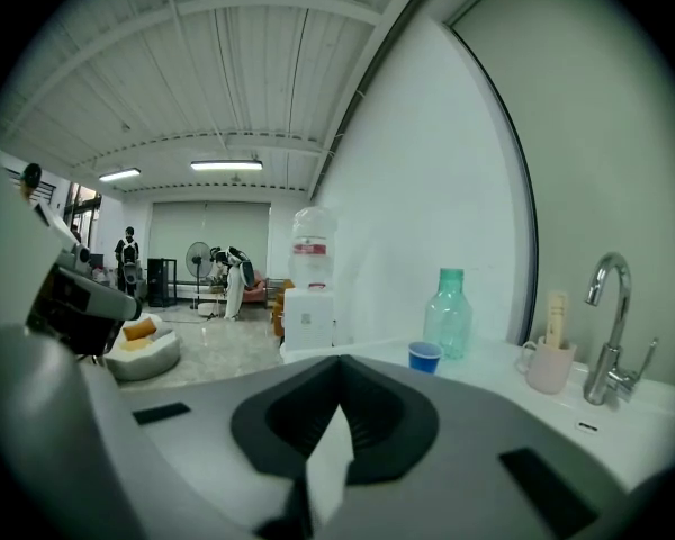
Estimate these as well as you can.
point 358,154 minus the cup near 425,357 depth: 1133 millimetres
dist point 326,179 to the cup near 425,357: 3062 millimetres
point 366,349 distance from point 358,154: 1629 millimetres
depth of point 462,369: 319 millimetres
